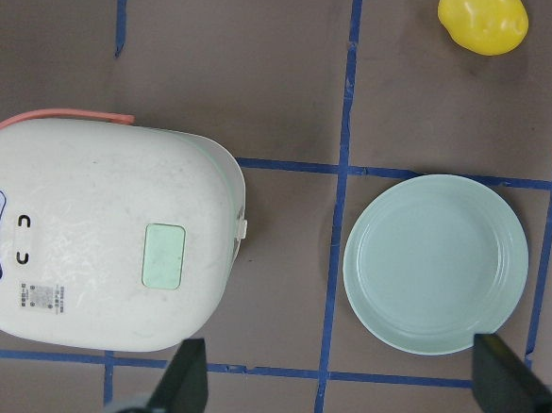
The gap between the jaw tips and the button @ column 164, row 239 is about 17.4 cm.
